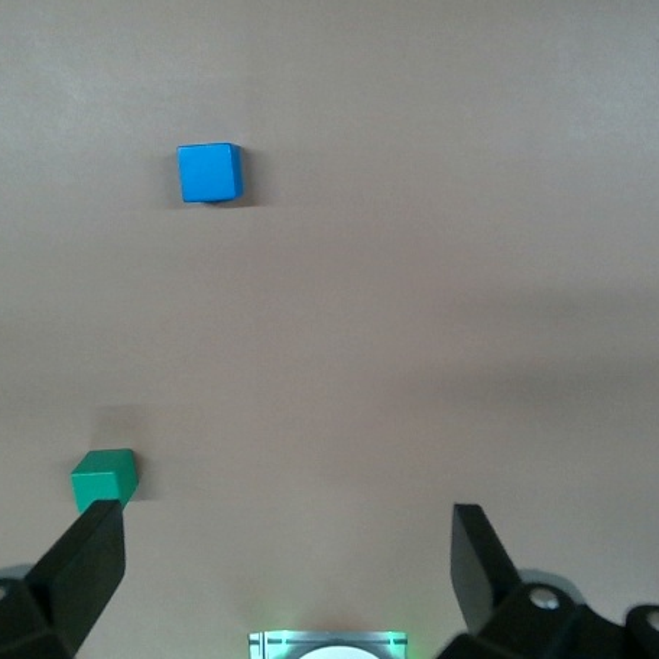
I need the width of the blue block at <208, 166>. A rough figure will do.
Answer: ~5 cm
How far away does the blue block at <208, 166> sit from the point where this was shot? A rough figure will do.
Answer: ~50 cm
